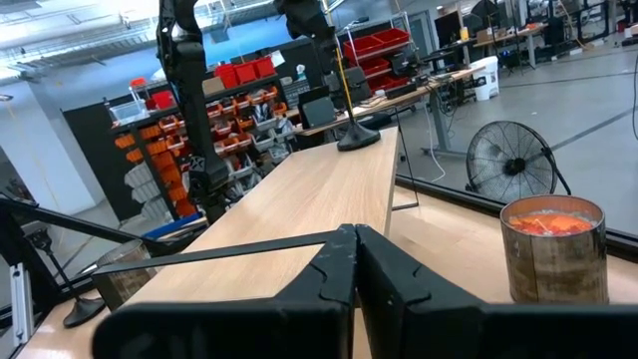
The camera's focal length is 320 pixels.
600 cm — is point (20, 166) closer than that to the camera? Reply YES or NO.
YES.
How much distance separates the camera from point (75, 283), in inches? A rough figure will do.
28 in.
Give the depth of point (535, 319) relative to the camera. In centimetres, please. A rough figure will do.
3 cm.
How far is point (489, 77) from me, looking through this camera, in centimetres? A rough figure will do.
419 cm.
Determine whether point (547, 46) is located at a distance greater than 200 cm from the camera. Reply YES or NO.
YES.
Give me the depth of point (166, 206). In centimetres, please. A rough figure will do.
312 cm.
